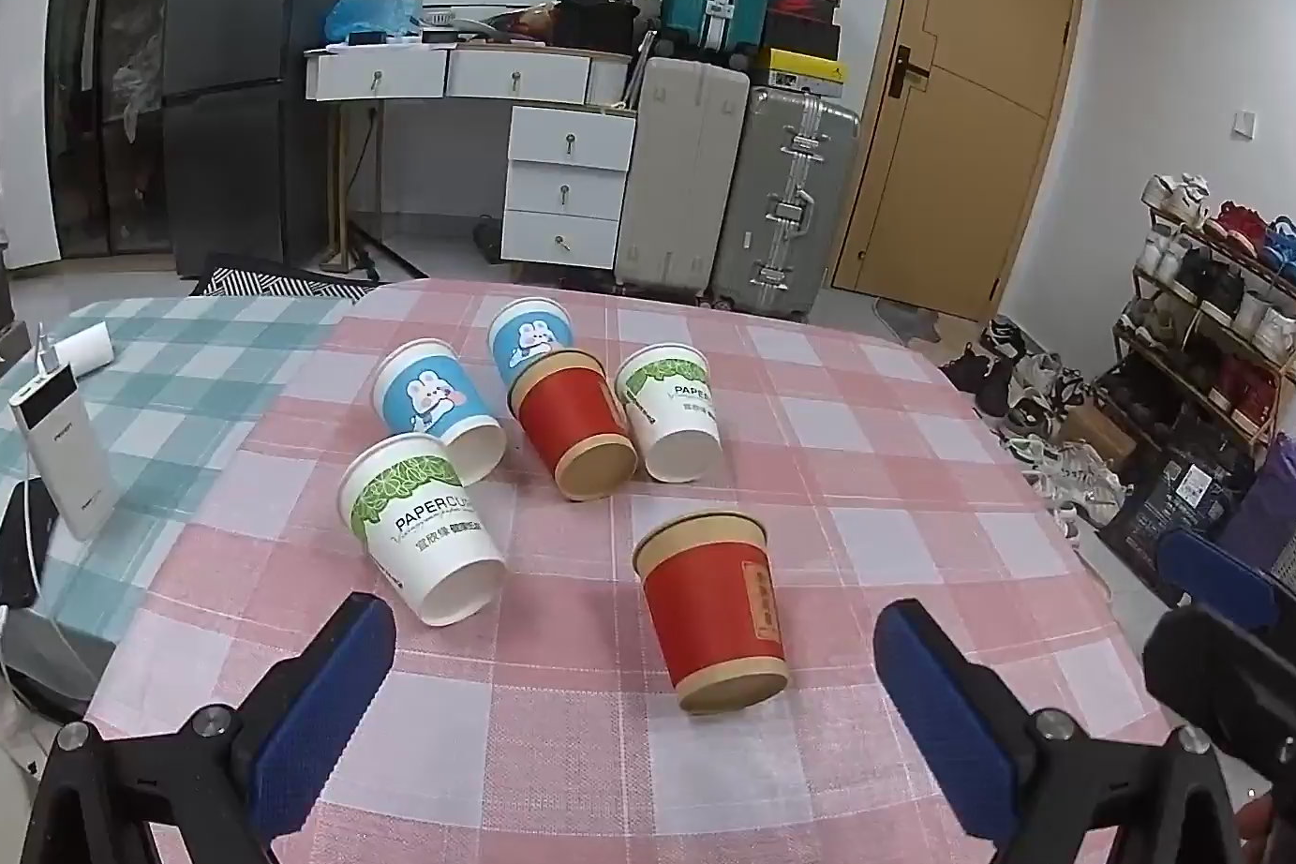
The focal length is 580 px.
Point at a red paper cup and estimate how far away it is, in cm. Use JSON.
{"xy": [703, 569], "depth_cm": 26.5}
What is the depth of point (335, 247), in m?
1.729
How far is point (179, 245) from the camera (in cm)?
141.5
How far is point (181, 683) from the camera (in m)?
0.211
